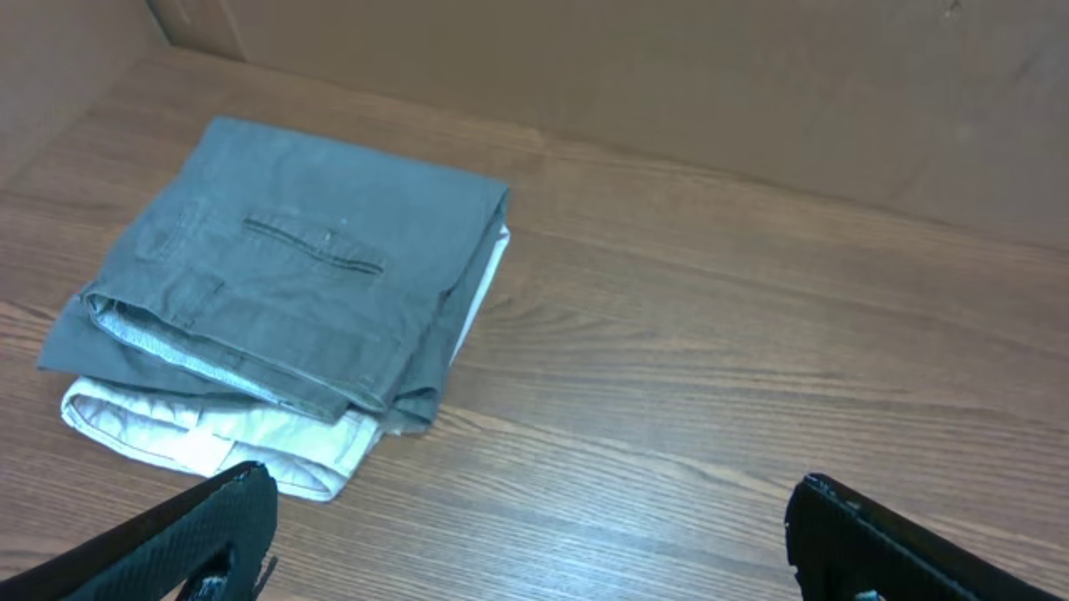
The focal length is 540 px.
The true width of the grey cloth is 10.8 in.
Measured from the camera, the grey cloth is 16.6 in away.
